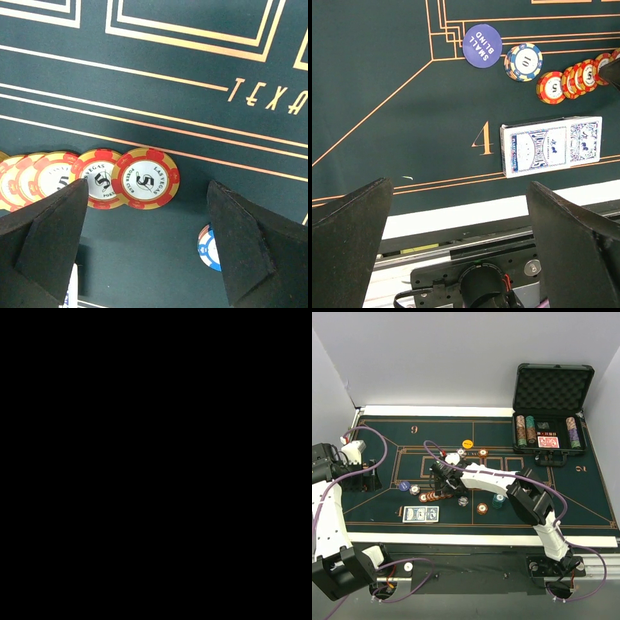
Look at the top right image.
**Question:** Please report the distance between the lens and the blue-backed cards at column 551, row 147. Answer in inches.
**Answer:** 13.0 in

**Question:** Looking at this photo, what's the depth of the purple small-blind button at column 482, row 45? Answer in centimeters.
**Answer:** 29.6 cm

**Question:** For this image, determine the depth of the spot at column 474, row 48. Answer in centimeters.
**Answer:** 29.6 cm

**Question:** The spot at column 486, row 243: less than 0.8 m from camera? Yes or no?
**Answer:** Yes

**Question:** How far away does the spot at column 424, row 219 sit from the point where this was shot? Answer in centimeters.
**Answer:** 34.7 cm

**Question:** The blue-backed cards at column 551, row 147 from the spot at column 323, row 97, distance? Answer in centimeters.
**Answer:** 28.2 cm

